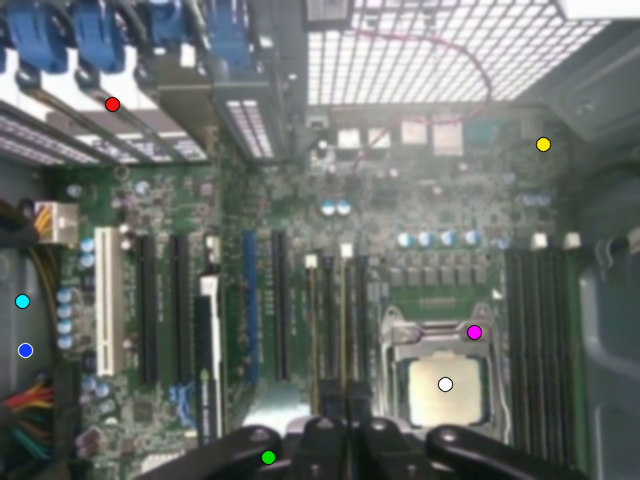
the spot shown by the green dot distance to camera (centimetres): 9.6
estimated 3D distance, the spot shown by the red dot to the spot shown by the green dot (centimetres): 13.9
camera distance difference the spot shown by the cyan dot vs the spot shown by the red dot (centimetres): 6.5
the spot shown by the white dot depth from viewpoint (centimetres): 23.6
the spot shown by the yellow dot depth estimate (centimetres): 25.2
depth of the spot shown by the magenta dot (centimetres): 24.0
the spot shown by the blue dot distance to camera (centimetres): 21.7
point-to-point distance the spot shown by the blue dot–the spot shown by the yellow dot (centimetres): 33.2
